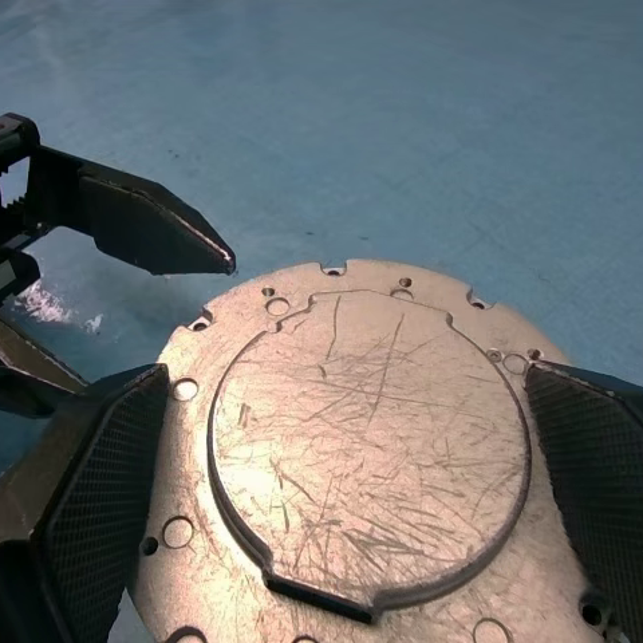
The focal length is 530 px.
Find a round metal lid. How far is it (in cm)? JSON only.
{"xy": [351, 488], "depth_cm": 8.3}
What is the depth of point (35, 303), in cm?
19.8
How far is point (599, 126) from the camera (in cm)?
22.9
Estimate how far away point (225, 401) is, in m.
0.096
